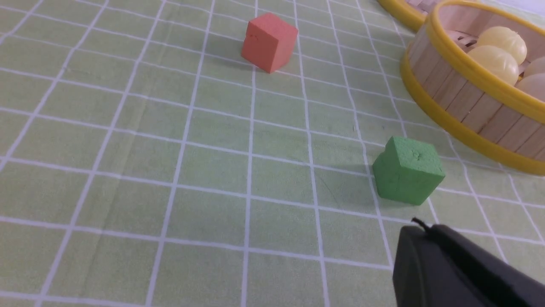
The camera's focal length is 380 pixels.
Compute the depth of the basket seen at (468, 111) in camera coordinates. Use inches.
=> 14.2in
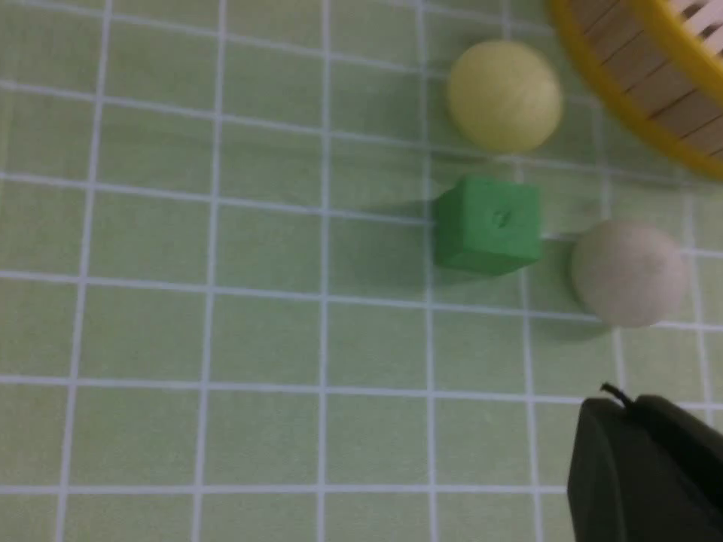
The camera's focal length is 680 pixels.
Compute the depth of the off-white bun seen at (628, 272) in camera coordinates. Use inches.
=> 13.4in
